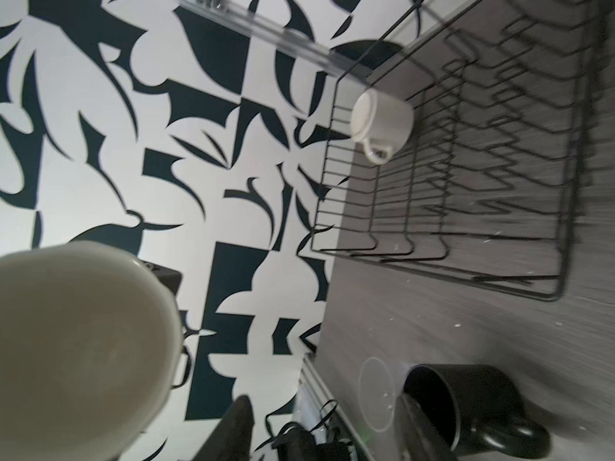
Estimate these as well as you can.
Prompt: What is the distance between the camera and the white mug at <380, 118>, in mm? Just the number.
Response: 476

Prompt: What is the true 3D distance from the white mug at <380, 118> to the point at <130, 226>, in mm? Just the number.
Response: 549

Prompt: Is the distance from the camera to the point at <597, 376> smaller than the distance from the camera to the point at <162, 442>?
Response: Yes

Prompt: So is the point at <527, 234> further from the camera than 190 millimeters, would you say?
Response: Yes

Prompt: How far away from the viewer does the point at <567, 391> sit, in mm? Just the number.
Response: 256

